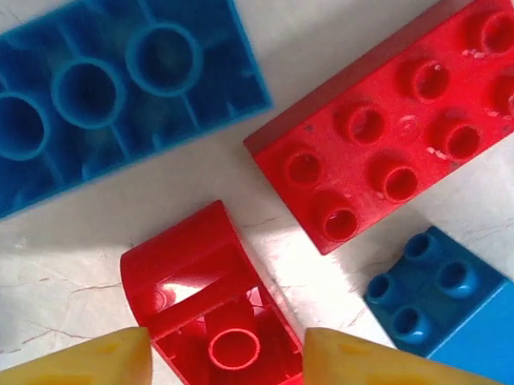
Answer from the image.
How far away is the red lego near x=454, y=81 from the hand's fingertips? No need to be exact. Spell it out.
seventy-seven millimetres

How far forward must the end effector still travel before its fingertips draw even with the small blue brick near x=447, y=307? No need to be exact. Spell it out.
ten millimetres

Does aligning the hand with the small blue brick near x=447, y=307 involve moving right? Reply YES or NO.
YES

